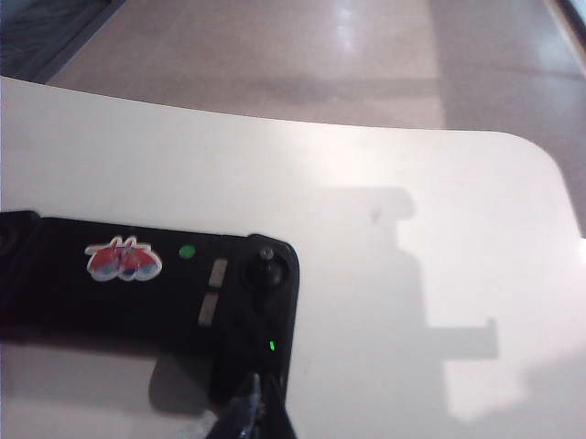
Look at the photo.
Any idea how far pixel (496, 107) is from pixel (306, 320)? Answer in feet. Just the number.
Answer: 5.5
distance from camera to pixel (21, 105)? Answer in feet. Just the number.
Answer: 1.3
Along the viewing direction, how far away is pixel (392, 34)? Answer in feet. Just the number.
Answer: 6.6
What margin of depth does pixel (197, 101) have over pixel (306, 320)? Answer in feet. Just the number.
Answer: 4.4
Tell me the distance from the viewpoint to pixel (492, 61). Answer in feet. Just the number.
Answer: 6.2
